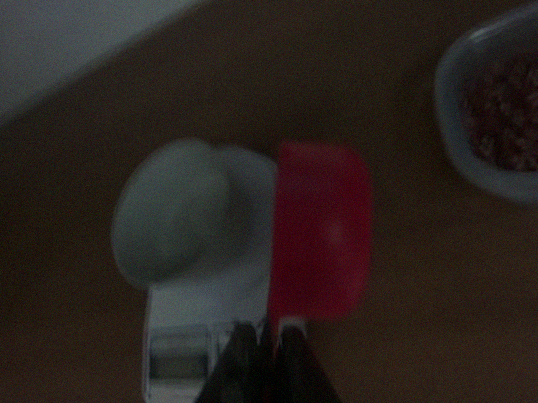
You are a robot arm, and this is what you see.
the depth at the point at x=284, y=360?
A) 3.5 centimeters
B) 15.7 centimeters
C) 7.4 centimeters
C) 7.4 centimeters
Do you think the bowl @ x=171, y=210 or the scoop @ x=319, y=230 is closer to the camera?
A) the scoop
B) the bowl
A) the scoop
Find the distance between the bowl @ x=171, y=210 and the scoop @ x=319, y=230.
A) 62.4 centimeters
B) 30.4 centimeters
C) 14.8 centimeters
B) 30.4 centimeters
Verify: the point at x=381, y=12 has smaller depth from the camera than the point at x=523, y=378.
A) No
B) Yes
A) No
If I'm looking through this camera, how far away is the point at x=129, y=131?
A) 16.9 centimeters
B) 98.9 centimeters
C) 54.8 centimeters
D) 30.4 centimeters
C) 54.8 centimeters
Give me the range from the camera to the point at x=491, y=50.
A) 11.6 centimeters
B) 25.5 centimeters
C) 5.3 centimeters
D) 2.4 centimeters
B) 25.5 centimeters
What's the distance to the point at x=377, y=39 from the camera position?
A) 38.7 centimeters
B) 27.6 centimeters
A) 38.7 centimeters
